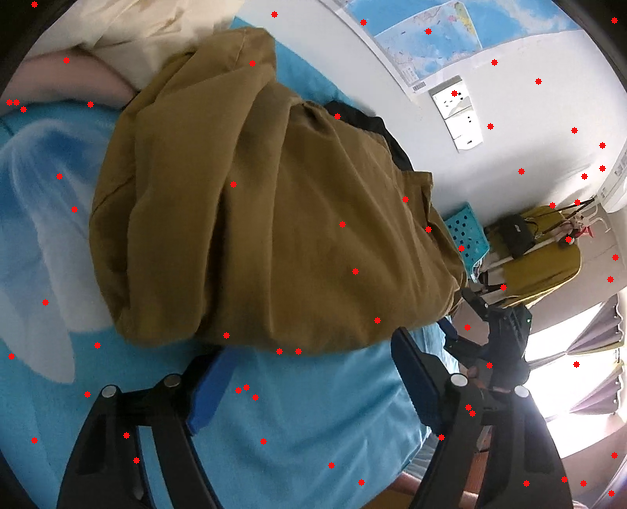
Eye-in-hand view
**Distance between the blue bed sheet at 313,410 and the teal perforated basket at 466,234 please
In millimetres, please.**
906

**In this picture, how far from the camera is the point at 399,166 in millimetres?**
465

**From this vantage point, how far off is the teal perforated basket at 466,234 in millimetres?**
794

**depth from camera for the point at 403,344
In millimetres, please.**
95

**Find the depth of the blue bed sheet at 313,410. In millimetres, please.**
140

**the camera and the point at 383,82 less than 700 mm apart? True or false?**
True

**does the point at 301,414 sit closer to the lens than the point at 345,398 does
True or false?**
True

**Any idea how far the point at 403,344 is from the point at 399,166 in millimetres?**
472

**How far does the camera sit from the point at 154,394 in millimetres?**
60

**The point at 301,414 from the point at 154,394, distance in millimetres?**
99

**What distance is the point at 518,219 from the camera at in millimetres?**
872

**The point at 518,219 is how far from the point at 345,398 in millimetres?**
1270

